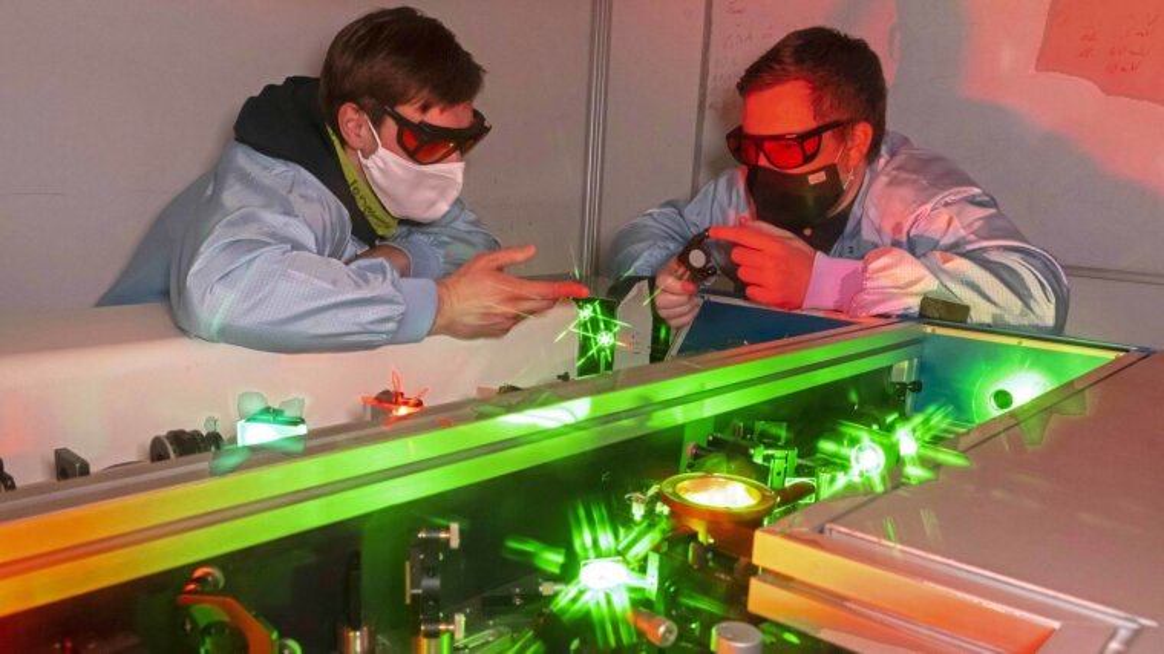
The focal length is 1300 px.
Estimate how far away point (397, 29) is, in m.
1.462
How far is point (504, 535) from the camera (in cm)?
99.4
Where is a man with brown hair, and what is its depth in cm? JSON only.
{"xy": [342, 210], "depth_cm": 146.8}
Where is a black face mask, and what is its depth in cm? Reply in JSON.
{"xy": [794, 196], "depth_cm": 164.1}
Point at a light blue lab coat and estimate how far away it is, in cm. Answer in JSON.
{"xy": [882, 244], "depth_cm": 168.0}
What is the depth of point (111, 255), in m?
1.795
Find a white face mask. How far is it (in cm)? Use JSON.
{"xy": [412, 183], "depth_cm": 149.8}
